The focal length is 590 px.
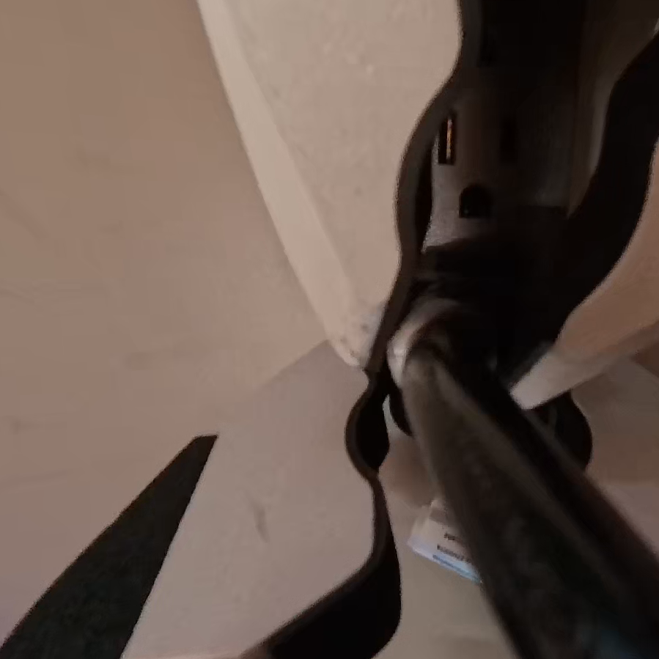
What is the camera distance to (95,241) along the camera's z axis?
0.586 ft

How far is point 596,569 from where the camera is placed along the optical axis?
4.2 centimetres

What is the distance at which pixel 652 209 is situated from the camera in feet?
0.170

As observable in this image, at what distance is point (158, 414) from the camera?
186 millimetres

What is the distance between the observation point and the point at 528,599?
4.4 cm

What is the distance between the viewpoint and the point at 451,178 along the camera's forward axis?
0.404 ft

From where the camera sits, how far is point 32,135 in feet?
0.578

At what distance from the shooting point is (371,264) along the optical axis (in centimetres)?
6.4

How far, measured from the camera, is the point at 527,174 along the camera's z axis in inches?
4.67
